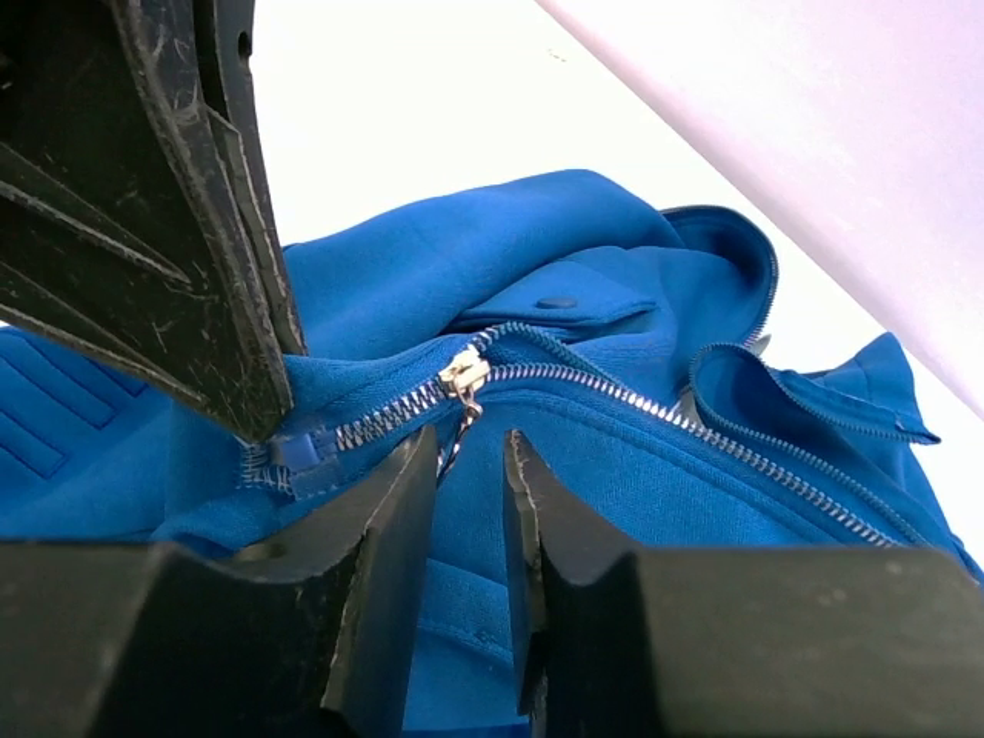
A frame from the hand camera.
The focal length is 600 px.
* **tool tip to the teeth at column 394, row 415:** 1.9cm.
